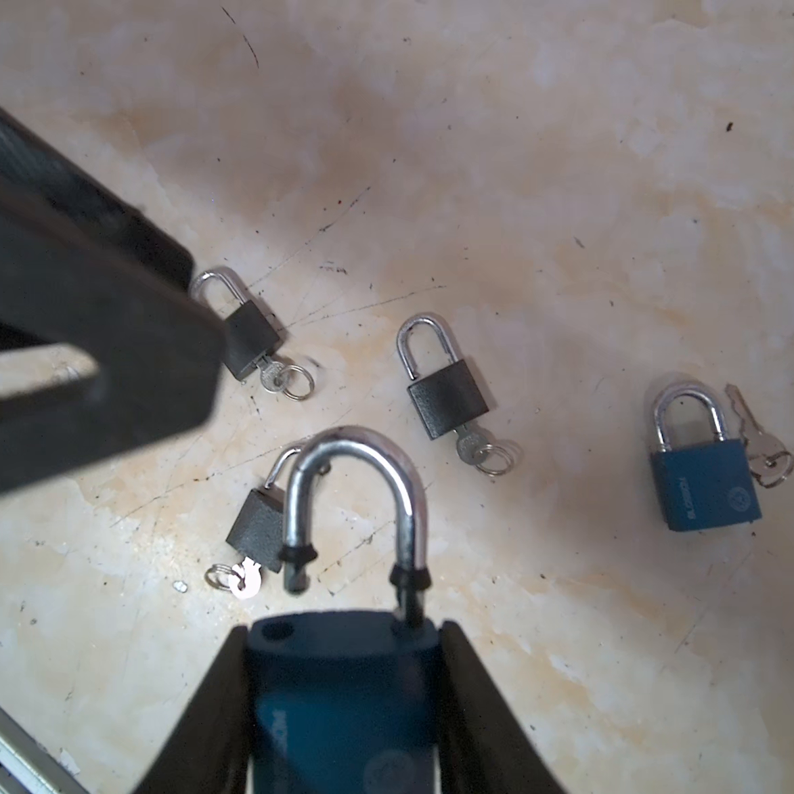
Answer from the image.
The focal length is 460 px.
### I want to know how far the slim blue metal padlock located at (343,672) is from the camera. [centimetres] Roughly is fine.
8 cm

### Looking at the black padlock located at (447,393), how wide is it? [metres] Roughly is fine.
0.03 m

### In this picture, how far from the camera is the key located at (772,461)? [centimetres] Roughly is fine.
21 cm

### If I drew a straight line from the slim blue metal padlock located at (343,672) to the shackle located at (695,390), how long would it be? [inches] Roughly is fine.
9 in

